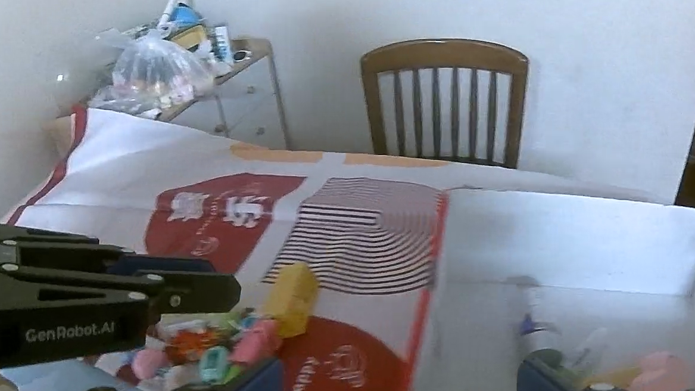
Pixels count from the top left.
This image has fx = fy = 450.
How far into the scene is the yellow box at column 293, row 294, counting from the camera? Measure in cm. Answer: The camera is 41.2 centimetres from the yellow box at column 293, row 294.
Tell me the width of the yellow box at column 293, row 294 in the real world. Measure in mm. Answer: Around 45 millimetres, I'd say.
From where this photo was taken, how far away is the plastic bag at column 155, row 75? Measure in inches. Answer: 34.3 inches, roughly.
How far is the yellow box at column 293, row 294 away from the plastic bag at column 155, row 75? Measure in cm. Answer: About 81.5 centimetres.
